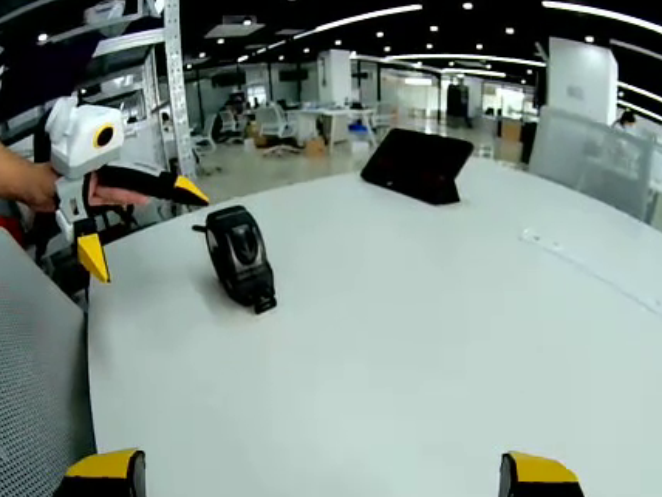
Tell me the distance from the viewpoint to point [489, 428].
178 millimeters.

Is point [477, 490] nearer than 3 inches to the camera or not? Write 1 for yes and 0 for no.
0

